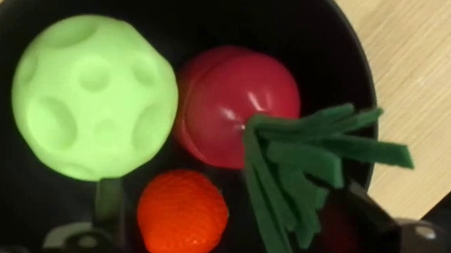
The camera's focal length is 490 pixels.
In the real world, how wide is the pale yellow-green fruit?
(A) 3.9 cm (B) 6.2 cm

(B)

Distance of the pale yellow-green fruit from the lens?
(A) 17.0 cm (B) 3.7 cm (C) 10.2 cm (D) 6.1 cm

(A)

Straight-line distance, the pale yellow-green fruit @ (96, 98) to the crimson onion @ (239, 102)?
(A) 2.9 cm (B) 5.5 cm

(B)

What's the depth to the crimson onion?
(A) 18.7 cm (B) 154.4 cm (C) 76.4 cm (D) 37.8 cm

(A)

